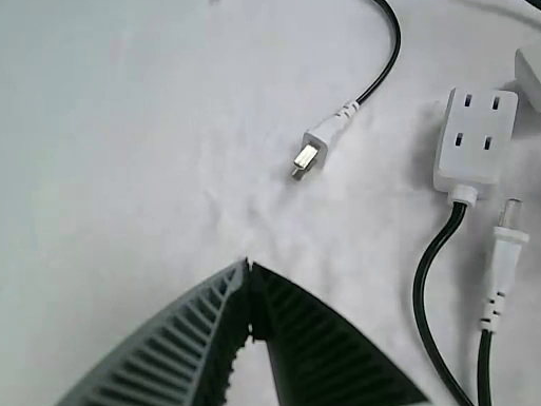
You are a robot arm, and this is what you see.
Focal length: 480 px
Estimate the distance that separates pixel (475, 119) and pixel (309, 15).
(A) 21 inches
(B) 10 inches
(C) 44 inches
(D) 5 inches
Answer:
D
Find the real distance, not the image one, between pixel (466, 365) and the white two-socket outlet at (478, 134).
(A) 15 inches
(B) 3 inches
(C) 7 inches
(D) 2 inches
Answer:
B
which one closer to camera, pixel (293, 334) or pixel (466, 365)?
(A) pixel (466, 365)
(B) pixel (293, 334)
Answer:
B
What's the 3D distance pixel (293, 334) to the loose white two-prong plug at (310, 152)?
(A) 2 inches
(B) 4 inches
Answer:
B
